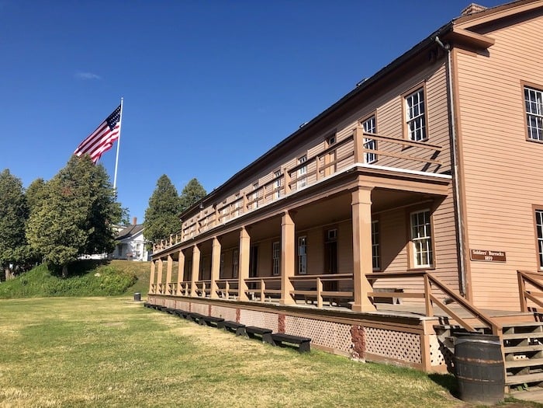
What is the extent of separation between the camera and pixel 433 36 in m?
11.5

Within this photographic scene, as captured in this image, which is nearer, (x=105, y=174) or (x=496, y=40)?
(x=496, y=40)

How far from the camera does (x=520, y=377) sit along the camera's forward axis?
7.15 metres

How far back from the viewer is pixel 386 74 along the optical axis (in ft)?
44.7

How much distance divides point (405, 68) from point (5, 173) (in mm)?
59979

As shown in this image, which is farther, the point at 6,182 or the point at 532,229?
the point at 6,182

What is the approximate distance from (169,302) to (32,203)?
41788 millimetres

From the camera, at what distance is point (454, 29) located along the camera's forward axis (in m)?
11.1

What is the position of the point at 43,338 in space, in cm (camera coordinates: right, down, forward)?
(-751, 443, 1385)

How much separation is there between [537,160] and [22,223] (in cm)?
6012

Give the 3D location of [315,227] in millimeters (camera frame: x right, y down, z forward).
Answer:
(1880, 998, 18000)

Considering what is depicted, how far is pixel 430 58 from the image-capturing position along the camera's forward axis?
12.1m

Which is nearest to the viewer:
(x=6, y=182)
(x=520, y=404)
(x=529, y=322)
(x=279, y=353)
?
(x=520, y=404)

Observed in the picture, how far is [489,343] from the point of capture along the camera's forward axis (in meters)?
6.28

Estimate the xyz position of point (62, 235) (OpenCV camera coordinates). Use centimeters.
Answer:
(-2372, 352, 4762)

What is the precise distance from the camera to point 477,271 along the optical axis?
1043 centimetres

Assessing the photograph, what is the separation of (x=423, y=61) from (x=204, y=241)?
48.3 ft

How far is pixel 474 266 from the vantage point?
1042cm

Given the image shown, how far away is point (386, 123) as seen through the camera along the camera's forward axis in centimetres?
1400

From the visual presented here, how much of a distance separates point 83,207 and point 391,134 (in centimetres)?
4506

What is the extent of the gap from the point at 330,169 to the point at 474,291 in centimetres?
851

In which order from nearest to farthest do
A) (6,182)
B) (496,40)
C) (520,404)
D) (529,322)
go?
(520,404) → (529,322) → (496,40) → (6,182)

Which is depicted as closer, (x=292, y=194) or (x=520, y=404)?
(x=520, y=404)
